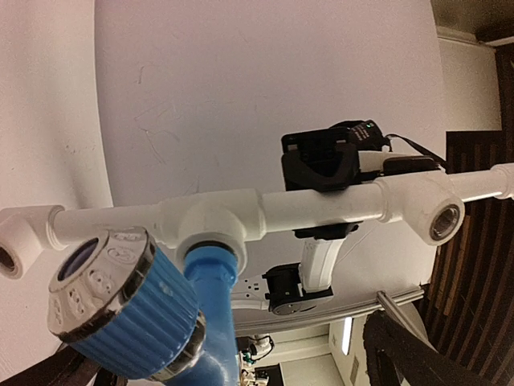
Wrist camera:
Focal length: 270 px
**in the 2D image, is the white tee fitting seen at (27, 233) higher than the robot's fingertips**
yes

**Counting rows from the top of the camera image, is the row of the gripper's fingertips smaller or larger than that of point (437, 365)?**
smaller

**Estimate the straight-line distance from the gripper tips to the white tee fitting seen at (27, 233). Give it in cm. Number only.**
16.1

